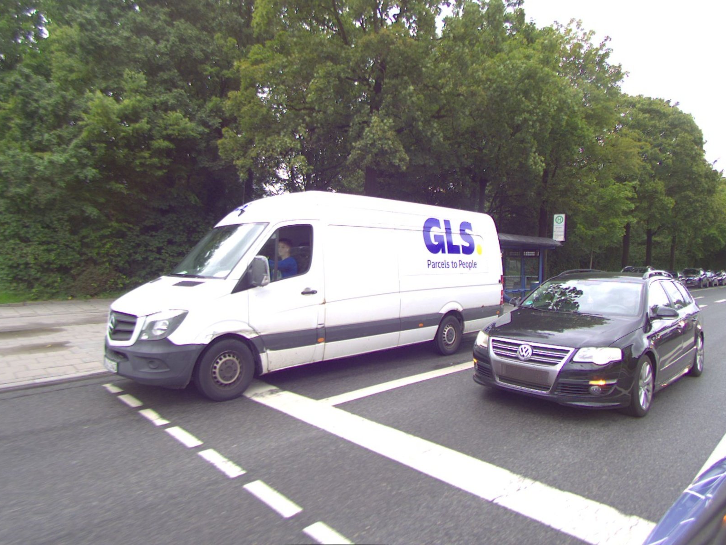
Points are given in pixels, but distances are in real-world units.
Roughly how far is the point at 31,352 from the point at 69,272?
24.6 feet

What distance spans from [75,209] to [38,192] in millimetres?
1073

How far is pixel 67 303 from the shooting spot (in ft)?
41.6

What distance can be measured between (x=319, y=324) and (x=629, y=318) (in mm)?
3619

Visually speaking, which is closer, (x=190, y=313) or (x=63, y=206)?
(x=190, y=313)

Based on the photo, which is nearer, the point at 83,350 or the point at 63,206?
the point at 83,350

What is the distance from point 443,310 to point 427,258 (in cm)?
94

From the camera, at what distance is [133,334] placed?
4.98 m

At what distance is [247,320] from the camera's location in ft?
17.1

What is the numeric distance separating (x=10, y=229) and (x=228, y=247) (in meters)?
11.4

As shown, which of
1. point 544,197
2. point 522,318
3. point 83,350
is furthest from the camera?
point 544,197

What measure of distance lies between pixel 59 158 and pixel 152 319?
10232 millimetres

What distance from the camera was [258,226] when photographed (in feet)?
19.2

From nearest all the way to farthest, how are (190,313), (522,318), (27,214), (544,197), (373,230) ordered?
(190,313), (522,318), (373,230), (27,214), (544,197)

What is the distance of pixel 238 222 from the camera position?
6086 mm

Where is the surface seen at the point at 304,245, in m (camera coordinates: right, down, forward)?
(-0.81, -0.35, 6.15)

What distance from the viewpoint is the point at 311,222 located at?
5991 mm

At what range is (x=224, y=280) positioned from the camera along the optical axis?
5.08 metres

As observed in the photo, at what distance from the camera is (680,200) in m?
31.4

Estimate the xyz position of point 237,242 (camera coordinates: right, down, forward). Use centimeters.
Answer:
(-148, -33, 522)

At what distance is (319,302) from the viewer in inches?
233

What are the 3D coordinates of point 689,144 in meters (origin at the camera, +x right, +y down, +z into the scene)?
(20.98, -7.93, 30.12)

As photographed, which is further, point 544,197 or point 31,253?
point 544,197
